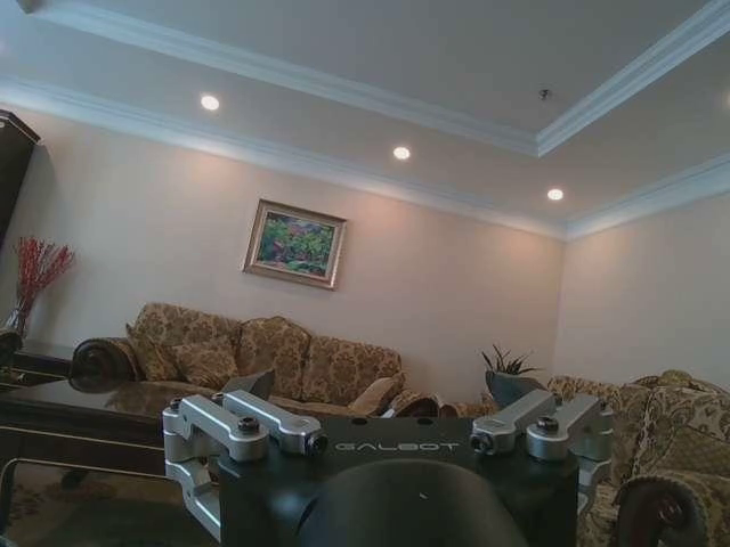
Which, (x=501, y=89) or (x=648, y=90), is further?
(x=501, y=89)

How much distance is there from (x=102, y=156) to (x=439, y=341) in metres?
3.383

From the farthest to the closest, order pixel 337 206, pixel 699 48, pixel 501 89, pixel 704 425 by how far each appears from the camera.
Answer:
pixel 337 206 > pixel 501 89 > pixel 699 48 > pixel 704 425

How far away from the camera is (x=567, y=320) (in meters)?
4.313

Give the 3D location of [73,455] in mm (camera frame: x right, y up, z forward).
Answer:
(-1008, -624, 1539)

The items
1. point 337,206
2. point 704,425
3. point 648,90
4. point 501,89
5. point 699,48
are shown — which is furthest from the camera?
point 337,206

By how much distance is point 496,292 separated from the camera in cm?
436.7

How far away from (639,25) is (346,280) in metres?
2.731

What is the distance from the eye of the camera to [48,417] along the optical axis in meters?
1.528

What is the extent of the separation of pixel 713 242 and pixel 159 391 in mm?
3613

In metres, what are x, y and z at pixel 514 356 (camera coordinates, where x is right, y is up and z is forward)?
(1.479, -0.766, 4.308)

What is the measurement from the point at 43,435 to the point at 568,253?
14.701 ft

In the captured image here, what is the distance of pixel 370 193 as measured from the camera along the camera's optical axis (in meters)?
4.238

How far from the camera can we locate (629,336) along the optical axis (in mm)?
3534

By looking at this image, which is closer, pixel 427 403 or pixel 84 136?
pixel 427 403

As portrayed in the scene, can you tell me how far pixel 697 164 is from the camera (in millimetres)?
3162

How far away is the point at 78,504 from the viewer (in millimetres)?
1980

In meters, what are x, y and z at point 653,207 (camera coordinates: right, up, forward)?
(2.359, 0.562, 3.591)

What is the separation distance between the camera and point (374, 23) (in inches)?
99.98

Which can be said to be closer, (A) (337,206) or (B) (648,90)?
(B) (648,90)

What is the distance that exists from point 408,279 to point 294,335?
4.000 ft

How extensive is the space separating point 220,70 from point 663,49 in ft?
8.721

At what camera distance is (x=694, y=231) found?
3.192 m
